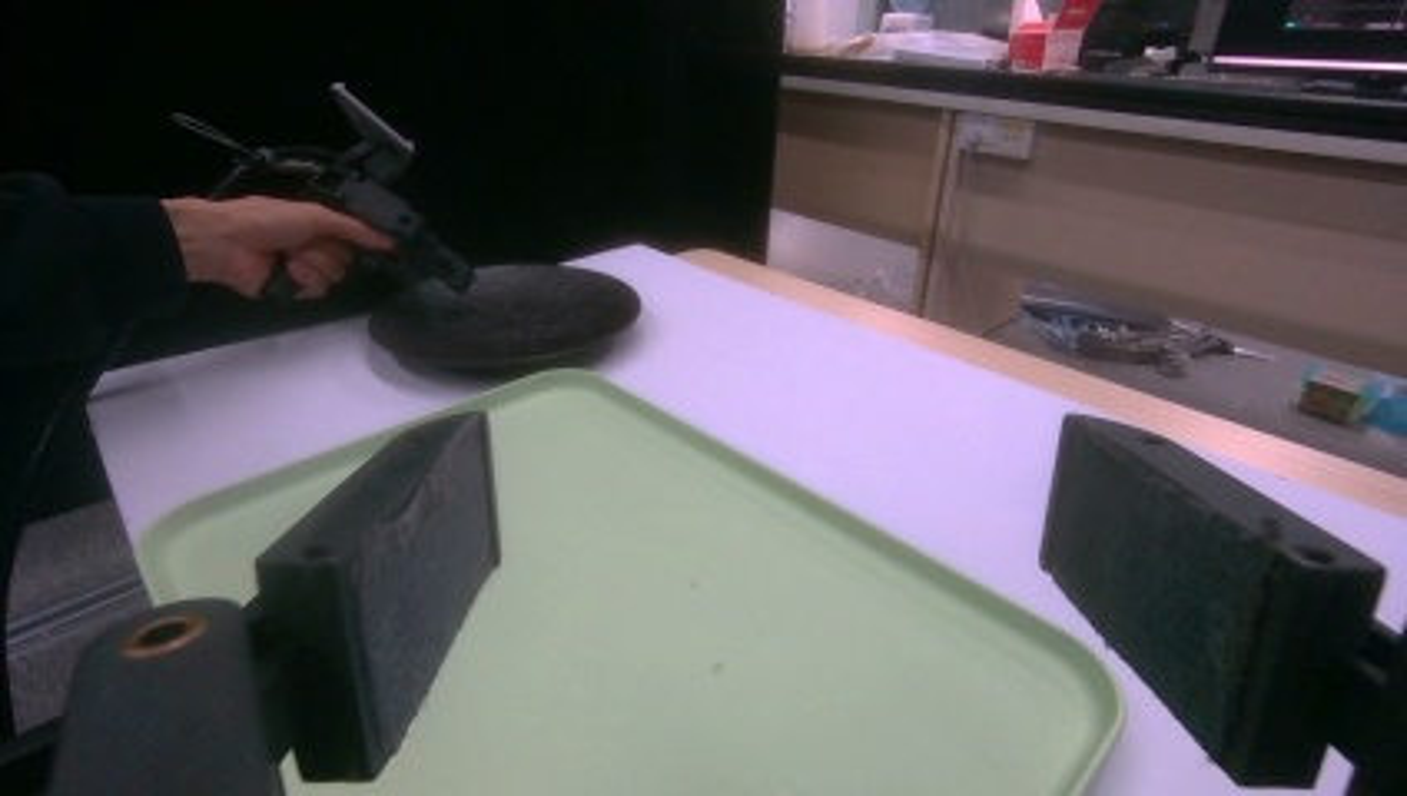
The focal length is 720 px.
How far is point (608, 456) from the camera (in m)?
0.42
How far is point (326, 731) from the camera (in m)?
0.07
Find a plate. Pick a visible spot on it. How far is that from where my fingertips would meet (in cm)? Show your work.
Where the fingertips would meet: pixel (758, 453), depth ≈ 11.2 cm
Plate: pixel (535, 316), depth ≈ 59.5 cm
Ahead = object depth - fingertip depth = 59.5 - 11.2 = 48.3 cm
Right of the fingertips ≈ -14.5 cm
Down from the fingertips ≈ -7.7 cm
Straight-line distance = sqrt(ahead^2 + right^2 + down^2) = sqrt(48.3^2 + (-14.5)^2 + (-7.7)^2) = 51.0 cm
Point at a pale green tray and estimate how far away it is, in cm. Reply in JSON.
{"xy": [715, 648], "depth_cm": 29.7}
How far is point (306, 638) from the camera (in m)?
0.06
